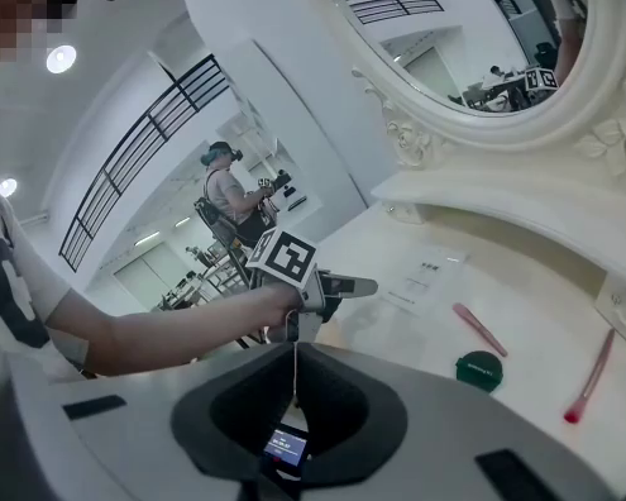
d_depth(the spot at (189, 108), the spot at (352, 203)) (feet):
4.1
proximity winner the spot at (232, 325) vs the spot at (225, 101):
spot at (232, 325)
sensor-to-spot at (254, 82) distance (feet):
2.9
